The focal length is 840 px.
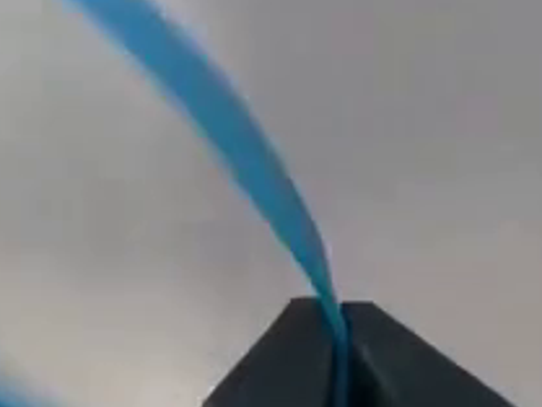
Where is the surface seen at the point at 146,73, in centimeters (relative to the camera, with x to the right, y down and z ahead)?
(-1.8, -1.9, 12.3)

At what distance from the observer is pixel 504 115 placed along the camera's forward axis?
12.5 centimetres

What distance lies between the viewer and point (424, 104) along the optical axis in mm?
125

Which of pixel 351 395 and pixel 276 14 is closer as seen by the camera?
pixel 351 395

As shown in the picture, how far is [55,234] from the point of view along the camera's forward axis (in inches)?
5.15

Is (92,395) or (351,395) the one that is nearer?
(351,395)

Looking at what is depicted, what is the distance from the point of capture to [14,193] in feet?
0.423

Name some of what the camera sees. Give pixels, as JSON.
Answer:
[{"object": "teal band", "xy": [273, 190]}]

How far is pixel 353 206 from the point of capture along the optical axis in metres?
0.130

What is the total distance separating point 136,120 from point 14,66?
0.064 feet

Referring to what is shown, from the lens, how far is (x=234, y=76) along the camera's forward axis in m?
0.123

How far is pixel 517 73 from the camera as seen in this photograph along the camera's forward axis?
0.405 feet

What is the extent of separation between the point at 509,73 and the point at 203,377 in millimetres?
68

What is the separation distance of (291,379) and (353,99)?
55 millimetres

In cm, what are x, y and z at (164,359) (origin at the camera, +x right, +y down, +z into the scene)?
(-1.7, 2.5, 13.8)

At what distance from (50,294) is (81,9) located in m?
0.045

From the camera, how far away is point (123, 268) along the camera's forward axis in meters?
0.133
